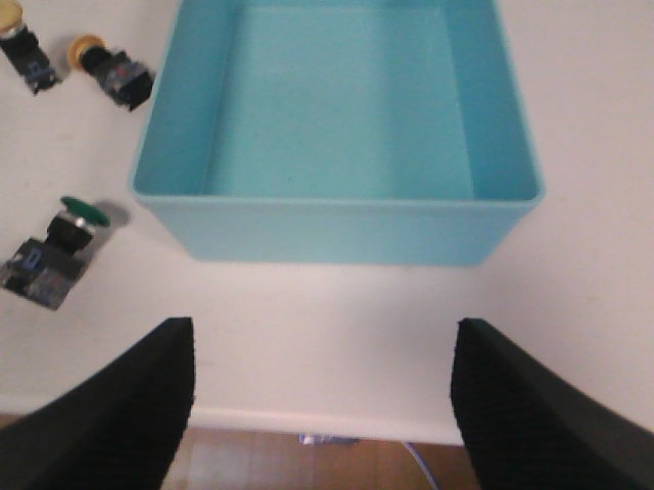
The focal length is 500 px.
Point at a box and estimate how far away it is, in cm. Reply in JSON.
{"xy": [321, 130], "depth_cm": 43.2}
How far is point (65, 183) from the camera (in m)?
0.41
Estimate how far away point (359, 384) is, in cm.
33.1
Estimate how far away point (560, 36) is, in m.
0.49
